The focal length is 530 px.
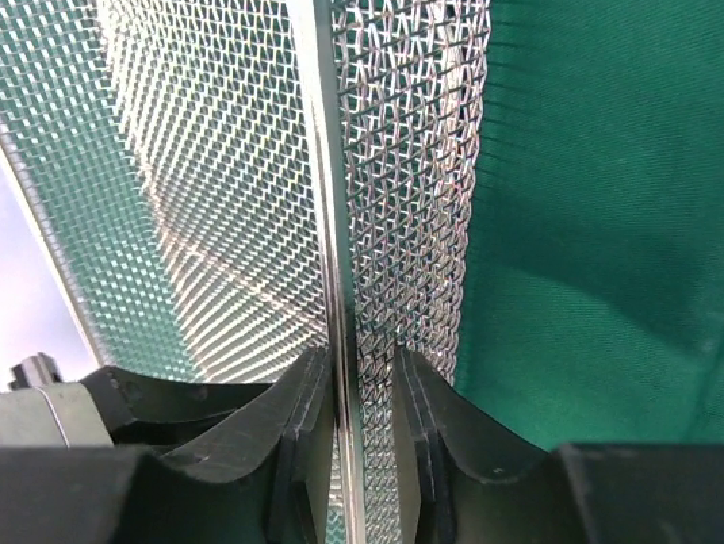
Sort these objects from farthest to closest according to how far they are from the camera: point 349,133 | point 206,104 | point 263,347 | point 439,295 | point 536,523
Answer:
point 263,347
point 206,104
point 439,295
point 349,133
point 536,523

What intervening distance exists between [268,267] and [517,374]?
12.6 centimetres

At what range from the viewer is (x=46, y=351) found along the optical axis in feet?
2.056

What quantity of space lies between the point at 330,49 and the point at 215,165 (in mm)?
160

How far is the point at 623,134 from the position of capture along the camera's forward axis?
123 mm

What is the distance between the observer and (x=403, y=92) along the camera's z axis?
4.71 inches

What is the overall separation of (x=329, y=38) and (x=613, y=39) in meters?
0.063

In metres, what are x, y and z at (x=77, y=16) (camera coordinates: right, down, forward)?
(-0.138, -0.124, 0.260)

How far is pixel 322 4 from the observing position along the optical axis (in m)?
0.096

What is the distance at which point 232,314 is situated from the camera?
301 mm

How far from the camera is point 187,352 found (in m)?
0.363

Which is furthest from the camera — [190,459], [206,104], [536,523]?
[206,104]

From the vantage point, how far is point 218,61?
21.0 cm

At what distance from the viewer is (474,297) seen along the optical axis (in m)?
0.179

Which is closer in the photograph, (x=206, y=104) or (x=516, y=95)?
(x=516, y=95)

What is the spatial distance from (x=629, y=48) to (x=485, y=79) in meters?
0.035

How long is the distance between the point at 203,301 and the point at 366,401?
8.03 inches

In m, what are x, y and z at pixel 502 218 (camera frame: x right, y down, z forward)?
(0.041, -0.016, 0.157)

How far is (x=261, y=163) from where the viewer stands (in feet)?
0.724

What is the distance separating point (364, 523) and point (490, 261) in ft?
0.294

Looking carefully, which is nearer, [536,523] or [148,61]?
[536,523]

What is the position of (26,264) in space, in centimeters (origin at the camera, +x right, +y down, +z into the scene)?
(-36.9, -0.8, 58.3)

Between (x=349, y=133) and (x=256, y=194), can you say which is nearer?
(x=349, y=133)
